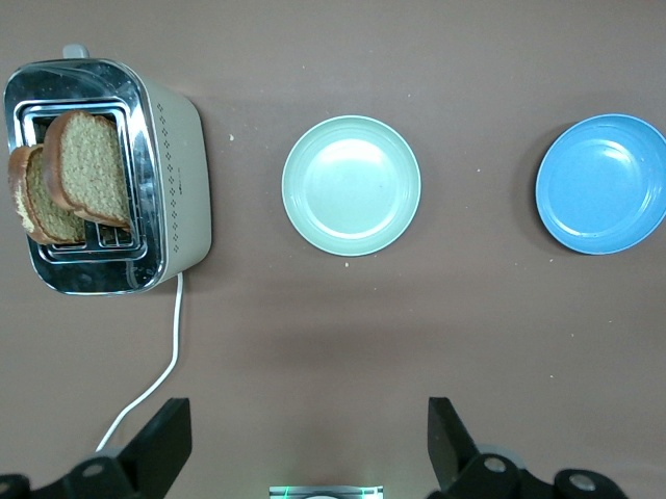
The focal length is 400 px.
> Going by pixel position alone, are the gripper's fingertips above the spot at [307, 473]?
Yes.
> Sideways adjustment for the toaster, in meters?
Best guess: 0.183 m to the left.
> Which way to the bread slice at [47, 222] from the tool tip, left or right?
Left, that's it.
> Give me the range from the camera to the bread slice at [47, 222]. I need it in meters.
0.407 m from the camera.
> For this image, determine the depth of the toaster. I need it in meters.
Looks like 0.435 m.
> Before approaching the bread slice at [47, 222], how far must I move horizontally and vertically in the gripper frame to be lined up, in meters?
You'd move 0.285 m to the left and 0.072 m up.
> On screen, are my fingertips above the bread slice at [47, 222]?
No.
